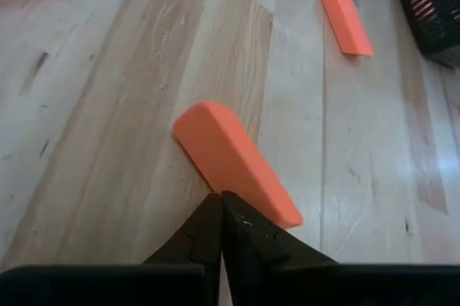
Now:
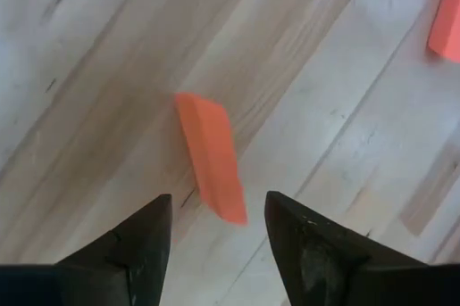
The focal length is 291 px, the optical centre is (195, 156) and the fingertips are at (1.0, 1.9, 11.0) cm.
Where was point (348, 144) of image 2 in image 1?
[335, 141]
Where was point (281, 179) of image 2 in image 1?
[306, 177]
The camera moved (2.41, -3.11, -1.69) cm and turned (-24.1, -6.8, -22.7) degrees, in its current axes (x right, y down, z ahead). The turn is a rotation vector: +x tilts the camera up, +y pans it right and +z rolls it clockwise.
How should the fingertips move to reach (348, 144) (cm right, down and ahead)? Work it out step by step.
In image 1: (335, 141)
Lens distortion: small
Corrected for the turn = (335, 141) rotated by (24.1, 6.8, 22.7) degrees = (413, 81)
Disparity in x = 413 - 348 = 65 px
Pixels from centre = 413 - 195 = 218 px
Depth = (focal length * move right - pixels from centre * move ahead) / disparity = (291 * 2.41 - 218 * (-1.69)) / 65 = (701.31 - (-368.42)) / 65 = 1069.73 / 65 = 16.5 cm
Right of the camera = (x - centre x) * depth / focal length = (348 - 195) * 16.5 / 291 = 8.7 cm
Down from the camera = (y - centre y) * depth / focal length = (144 - 156) * 16.5 / 291 = -0.7 cm
From the fingertips = (right, down, depth) - fingertips = (8.7, -0.7, 16.5) - (1.0, 1.9, 11.0) = (7.7, -2.6, 5.5) cm
Between the fingers? no
